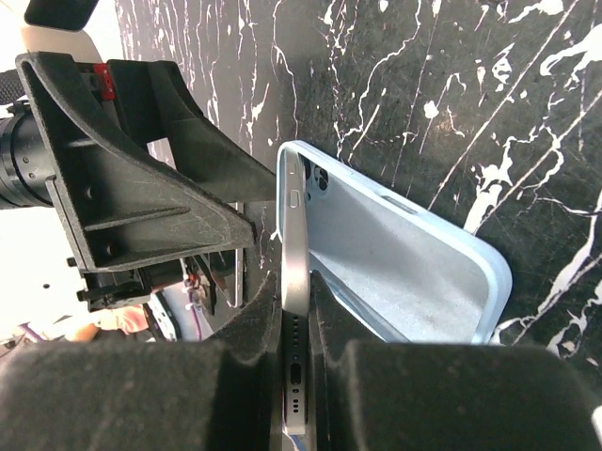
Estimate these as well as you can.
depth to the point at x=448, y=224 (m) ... 0.149
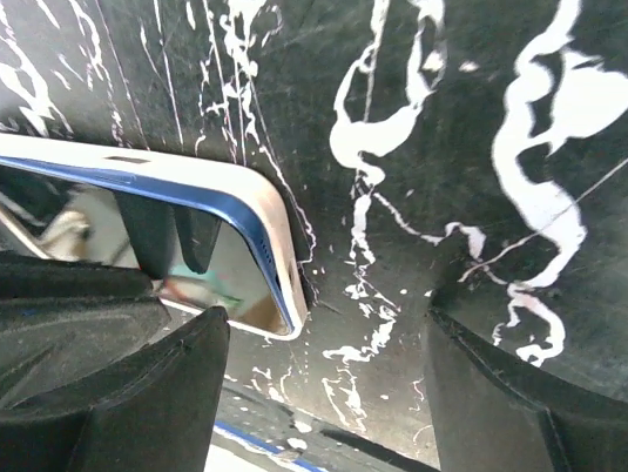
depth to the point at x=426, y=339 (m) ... 0.137
